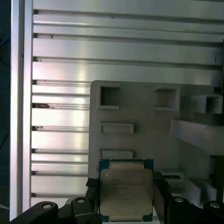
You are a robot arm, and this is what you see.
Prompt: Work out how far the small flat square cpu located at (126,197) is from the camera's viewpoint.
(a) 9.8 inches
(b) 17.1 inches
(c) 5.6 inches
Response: c

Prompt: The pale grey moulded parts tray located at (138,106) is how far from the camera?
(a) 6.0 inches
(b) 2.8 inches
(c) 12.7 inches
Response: c

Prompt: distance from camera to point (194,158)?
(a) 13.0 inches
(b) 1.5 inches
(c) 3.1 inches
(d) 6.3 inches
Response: a

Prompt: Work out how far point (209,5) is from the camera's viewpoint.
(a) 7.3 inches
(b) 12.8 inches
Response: b

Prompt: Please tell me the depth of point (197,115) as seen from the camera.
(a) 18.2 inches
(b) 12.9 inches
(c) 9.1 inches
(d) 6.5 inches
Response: b

